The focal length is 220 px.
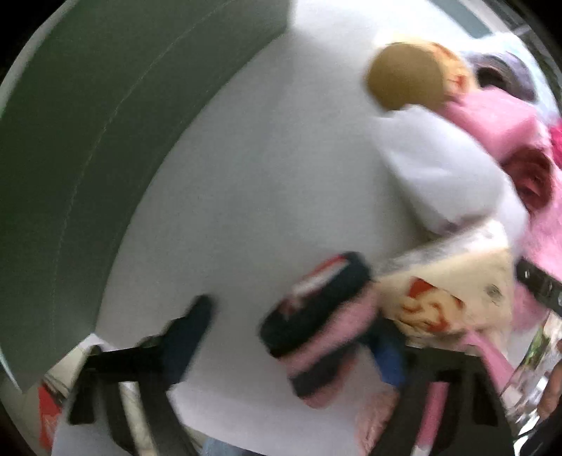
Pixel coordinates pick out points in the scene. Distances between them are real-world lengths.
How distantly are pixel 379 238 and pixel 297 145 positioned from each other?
2.35 inches

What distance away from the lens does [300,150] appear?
9.3cm

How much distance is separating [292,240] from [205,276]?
46 millimetres

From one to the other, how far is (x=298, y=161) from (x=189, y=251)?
0.07m

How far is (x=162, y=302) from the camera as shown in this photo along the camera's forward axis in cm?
10.1

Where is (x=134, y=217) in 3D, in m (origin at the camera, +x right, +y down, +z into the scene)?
(-0.077, -0.011, 0.093)

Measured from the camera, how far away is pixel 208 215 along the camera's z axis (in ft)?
0.31

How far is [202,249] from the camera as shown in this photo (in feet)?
0.32

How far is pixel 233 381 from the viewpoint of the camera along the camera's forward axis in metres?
0.11

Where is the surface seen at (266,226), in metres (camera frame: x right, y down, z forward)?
(-0.007, -0.006, 0.097)

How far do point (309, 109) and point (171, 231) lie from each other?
8.8 centimetres

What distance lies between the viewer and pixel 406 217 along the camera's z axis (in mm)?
100

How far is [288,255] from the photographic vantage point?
0.10 meters

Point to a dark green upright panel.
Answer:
[88,140]

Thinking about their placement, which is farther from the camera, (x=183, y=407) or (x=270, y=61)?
(x=183, y=407)

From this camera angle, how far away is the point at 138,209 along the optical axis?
0.305 feet
